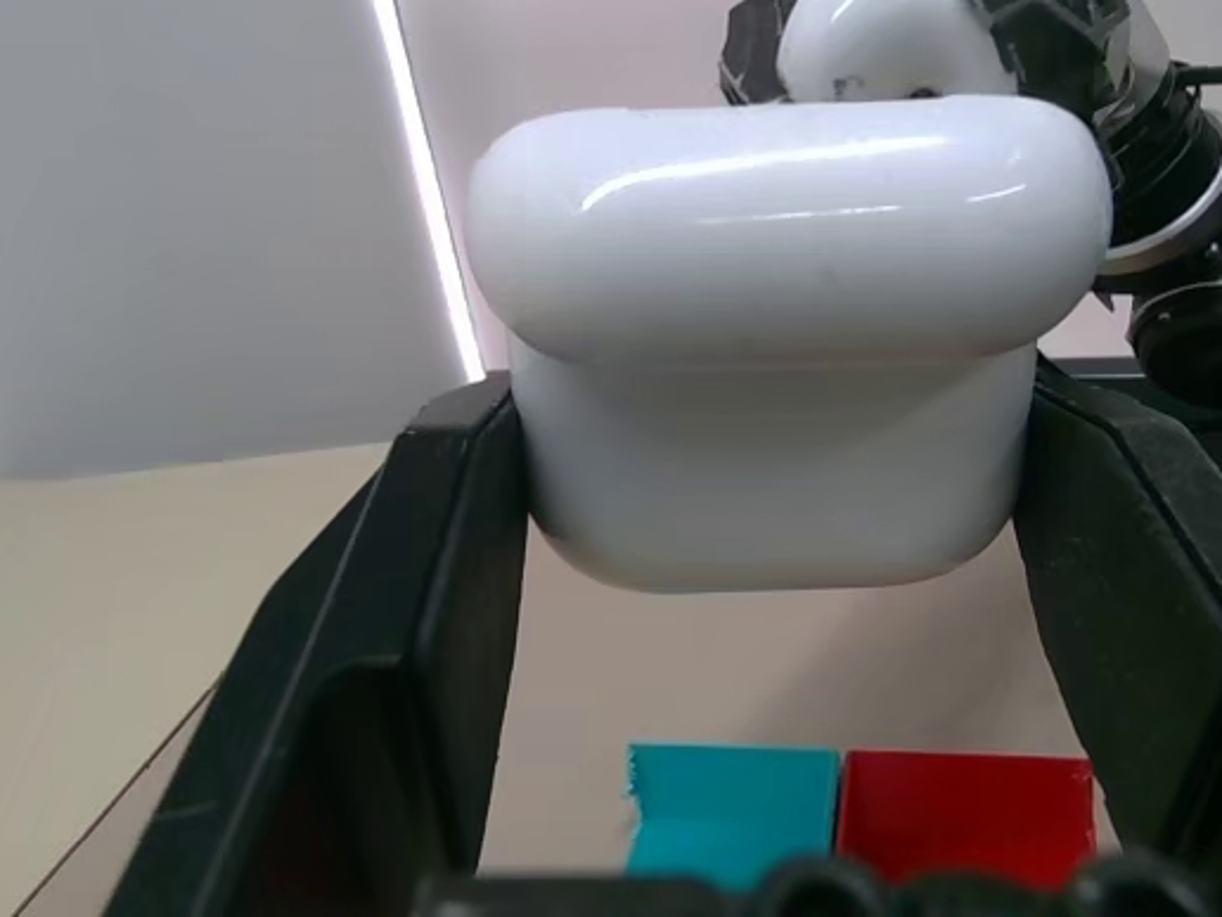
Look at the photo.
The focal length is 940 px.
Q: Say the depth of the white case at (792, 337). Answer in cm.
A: The depth is 7.4cm.
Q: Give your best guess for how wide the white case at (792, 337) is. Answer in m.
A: I'd put it at 0.045m.
